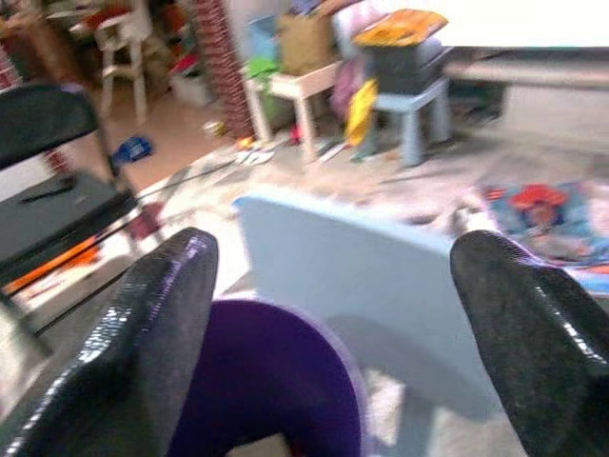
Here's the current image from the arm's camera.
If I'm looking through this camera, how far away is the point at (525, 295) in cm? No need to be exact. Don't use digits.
Seven centimetres.

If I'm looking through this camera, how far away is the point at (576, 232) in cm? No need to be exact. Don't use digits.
Ninety-nine centimetres.

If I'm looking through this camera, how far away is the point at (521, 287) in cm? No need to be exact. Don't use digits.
Seven centimetres.

